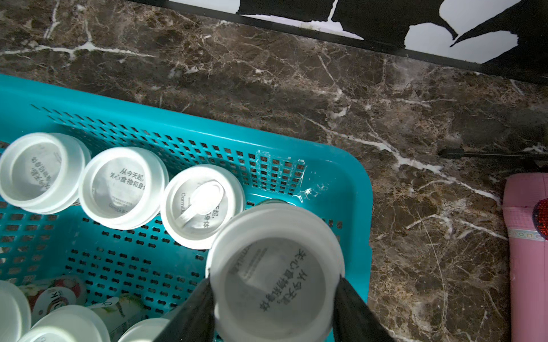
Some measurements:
**For the point at <98, 213> and the point at <281, 22>, which is farther from the camera?**
The point at <281, 22>, I'd say.

**For the point at <124, 198> and the point at <65, 235>, which is farther from the camera?**
The point at <65, 235>, I'd say.

**For the point at <432, 316> and the point at <391, 95>, which is farther from the camera?**
The point at <391, 95>, I'd say.

**Looking at this photo, what's the depth of the point at <430, 116>? [cm]**
Maybe 26.3 centimetres.

**Next, the distance between the point at <432, 316> and the point at <124, 198>. [cm]**
Around 35.0 centimetres, point to point.

